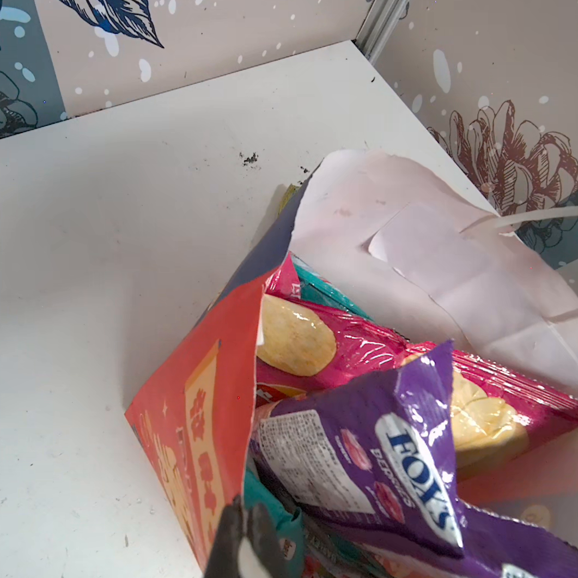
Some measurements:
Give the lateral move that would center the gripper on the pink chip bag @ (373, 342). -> right by 7.0cm
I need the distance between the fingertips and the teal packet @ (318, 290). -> 15.1cm
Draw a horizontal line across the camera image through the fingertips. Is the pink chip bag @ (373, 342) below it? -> no
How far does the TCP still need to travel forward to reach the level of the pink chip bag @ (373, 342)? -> 10.3cm
